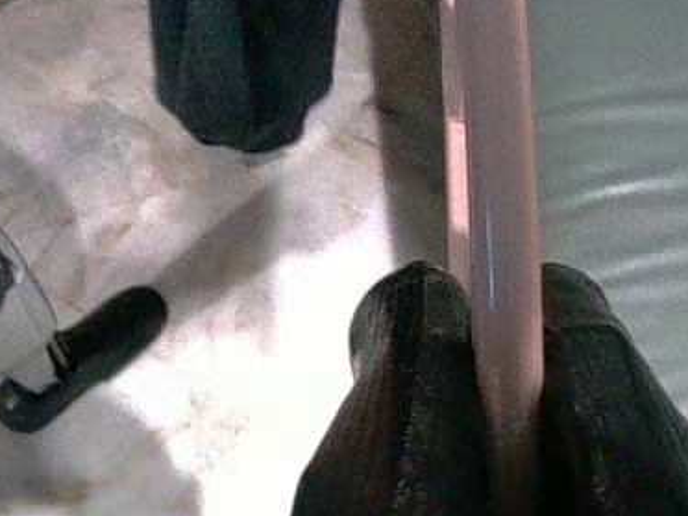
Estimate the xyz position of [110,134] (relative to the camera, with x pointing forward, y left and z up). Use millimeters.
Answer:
(904, 272, 146)

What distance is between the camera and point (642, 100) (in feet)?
1.40

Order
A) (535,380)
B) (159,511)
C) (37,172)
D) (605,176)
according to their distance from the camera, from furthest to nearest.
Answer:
(37,172) → (159,511) → (605,176) → (535,380)

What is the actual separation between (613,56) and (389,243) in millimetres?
434

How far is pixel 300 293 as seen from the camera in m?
0.83

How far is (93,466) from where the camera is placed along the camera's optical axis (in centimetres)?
76.6

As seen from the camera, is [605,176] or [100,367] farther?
[100,367]

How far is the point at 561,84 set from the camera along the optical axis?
1.447 feet

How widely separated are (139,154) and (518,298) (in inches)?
34.33

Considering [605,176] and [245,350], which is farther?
[245,350]

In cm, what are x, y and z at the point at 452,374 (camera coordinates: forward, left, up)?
(6.7, -1.0, -1.1)

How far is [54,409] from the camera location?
768 mm

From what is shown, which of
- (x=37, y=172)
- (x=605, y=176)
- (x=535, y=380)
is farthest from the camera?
(x=37, y=172)

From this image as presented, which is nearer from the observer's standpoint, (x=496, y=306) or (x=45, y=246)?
(x=496, y=306)

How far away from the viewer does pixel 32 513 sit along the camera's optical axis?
76.0 centimetres

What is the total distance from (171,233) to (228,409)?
0.21 metres

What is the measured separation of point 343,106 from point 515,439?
2.846 ft

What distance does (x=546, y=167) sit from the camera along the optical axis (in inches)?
16.98

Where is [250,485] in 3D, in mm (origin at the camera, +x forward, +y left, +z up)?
(755, 91, -227)

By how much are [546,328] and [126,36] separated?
969 mm

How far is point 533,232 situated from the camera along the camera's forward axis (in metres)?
0.07

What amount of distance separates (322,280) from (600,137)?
0.45 meters

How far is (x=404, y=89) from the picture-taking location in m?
0.92
